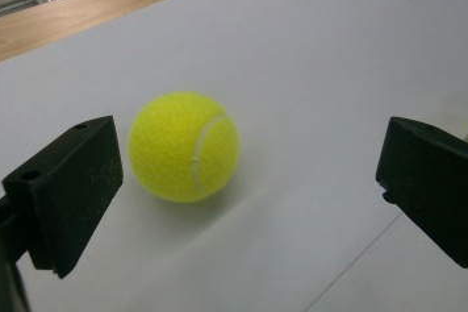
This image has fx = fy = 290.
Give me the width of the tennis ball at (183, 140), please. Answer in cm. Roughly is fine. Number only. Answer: 6
